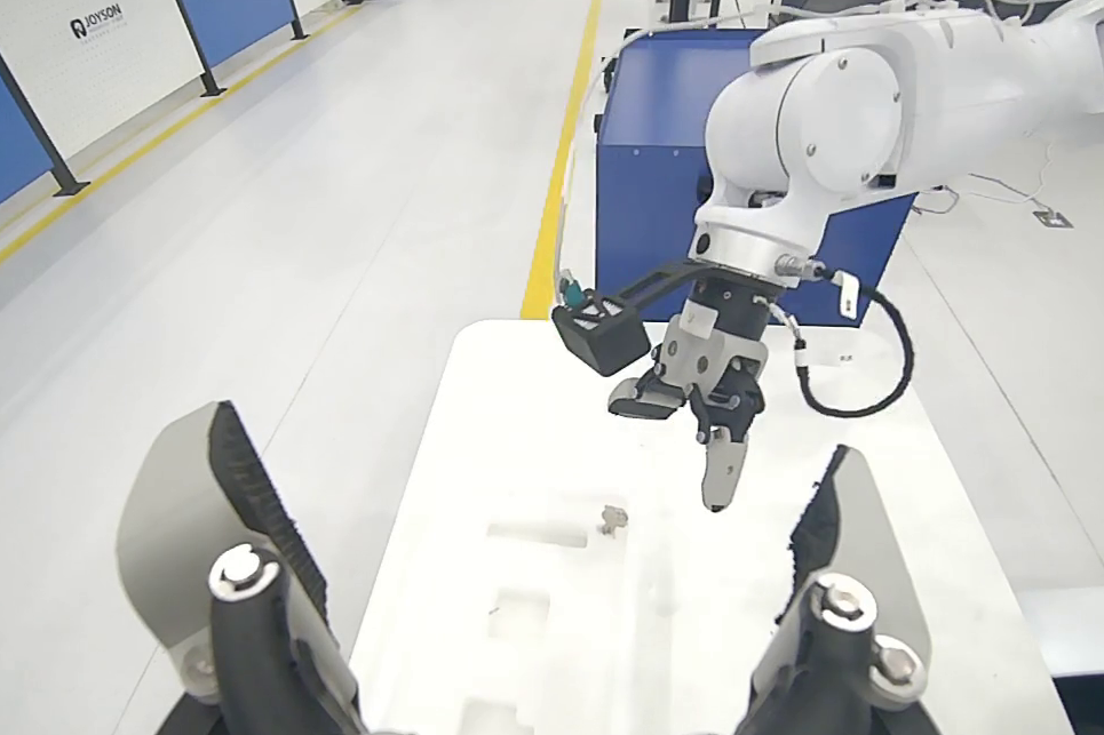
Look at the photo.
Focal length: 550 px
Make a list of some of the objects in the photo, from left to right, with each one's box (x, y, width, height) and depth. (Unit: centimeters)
- blue metal cabinet: [596, 29, 317, 296], 70.3 cm
- small metal part: [807, 569, 70, 63], 8.1 cm

